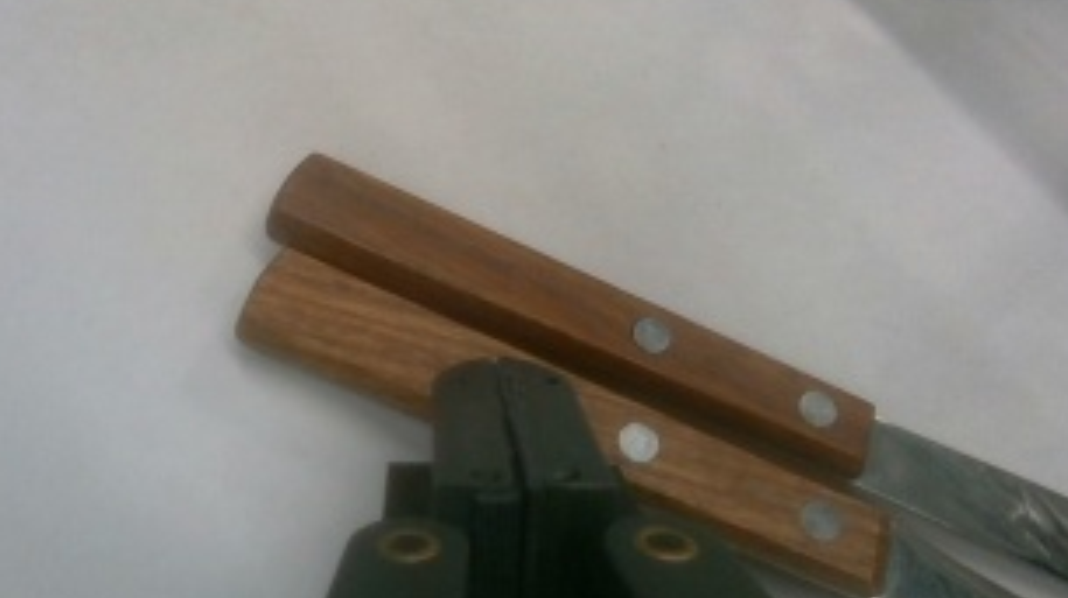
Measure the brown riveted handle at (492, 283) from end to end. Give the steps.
Physical size ≈ 8.4 cm
Opposite edges: (283, 190), (865, 449)
Size in the image = √((865 − 283)² + (449 − 190)²) = 637 px
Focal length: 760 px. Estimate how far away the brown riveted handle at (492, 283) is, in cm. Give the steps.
Distance from the camera = focal length × physical size / size in the image = 760 × 8.4 / 637 = 10.0 cm
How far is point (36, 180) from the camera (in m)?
0.129
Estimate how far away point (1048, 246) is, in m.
0.141
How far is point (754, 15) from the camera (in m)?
0.156
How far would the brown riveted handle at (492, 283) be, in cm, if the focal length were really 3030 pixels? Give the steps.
Distance from the camera = focal length × physical size / size in the image = 3030 × 8.4 / 637 = 40.0 cm
